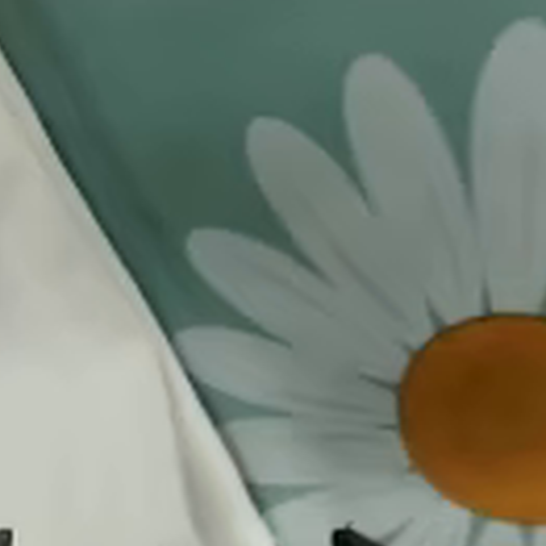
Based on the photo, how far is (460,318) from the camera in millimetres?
154

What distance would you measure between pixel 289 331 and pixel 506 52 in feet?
0.18

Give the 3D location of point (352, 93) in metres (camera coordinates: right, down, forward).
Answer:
(0.011, -0.026, 0.147)

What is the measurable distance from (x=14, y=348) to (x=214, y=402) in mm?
41

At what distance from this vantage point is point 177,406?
177mm

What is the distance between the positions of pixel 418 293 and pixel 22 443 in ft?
0.29

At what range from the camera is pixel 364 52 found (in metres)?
0.14

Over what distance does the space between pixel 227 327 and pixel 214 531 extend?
0.146ft

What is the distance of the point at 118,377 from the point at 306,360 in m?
0.04

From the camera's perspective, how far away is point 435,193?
148mm

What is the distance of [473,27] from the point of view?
0.454ft

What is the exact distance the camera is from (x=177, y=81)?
156mm

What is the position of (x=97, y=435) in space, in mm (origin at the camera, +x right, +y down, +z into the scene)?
(-34, 32, 184)

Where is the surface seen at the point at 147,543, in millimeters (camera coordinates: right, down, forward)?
(-26, 56, 192)

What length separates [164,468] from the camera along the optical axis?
0.18 meters

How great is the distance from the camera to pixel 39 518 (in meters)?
0.20

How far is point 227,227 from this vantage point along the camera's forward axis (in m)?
0.16

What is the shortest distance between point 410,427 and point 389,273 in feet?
0.09

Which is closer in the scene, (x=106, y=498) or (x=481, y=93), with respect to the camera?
(x=481, y=93)
